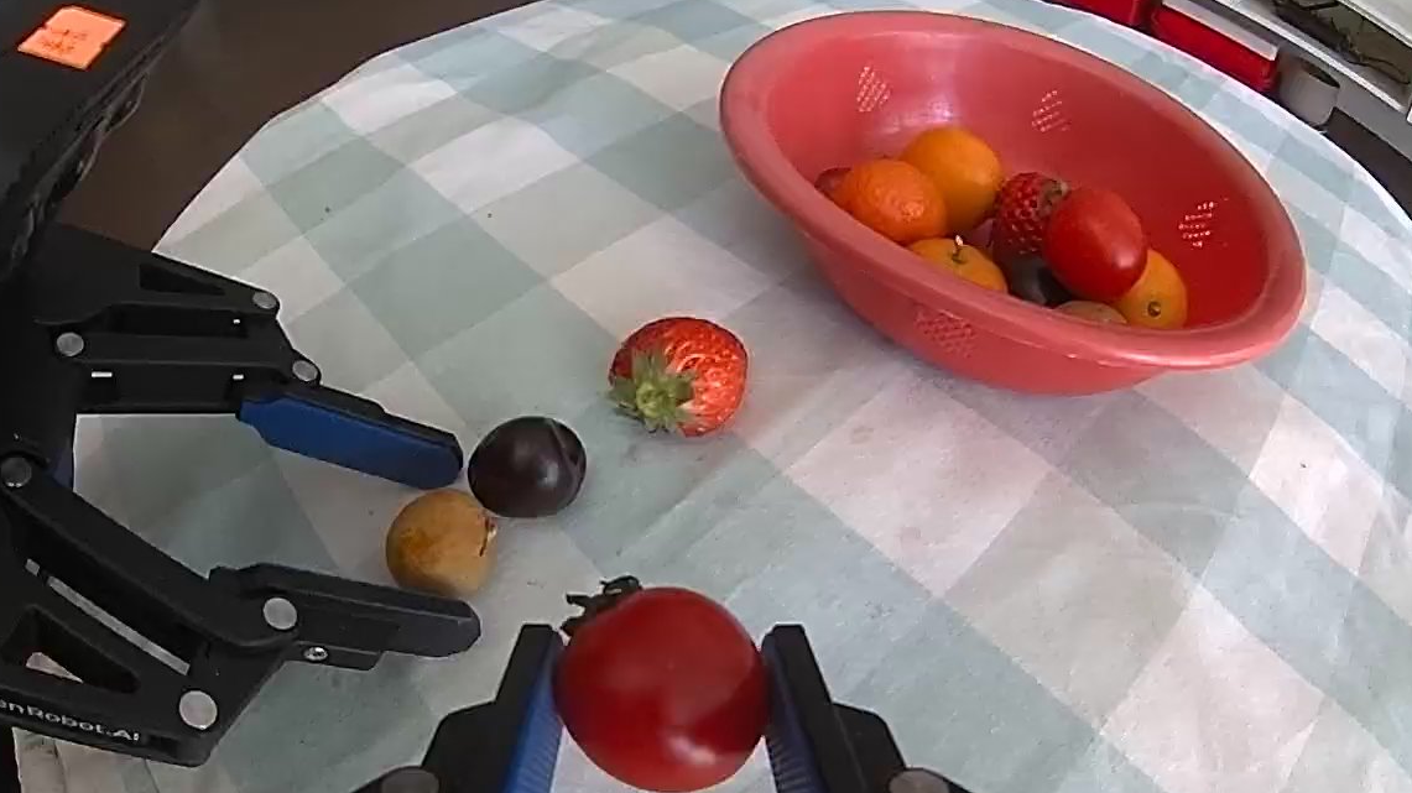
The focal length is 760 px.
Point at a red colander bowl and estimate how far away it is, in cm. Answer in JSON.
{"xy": [838, 90], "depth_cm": 25.2}
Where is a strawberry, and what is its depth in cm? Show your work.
Position in the image: (680, 370)
Endpoints: (611, 363), (744, 386)
Span in the image = sqrt((744 - 611)**2 + (386 - 363)**2) = 135 px
Real span ~ 3.5 cm
Distance = focal length * real span / span in the image = 760 * 3.5 / 135 = 19.7 cm
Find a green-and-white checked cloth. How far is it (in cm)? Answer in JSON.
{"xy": [1277, 610], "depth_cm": 15.8}
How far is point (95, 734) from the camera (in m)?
0.097
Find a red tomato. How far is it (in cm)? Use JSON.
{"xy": [658, 682], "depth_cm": 10.2}
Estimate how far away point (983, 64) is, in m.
0.258
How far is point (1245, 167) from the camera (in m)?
0.196
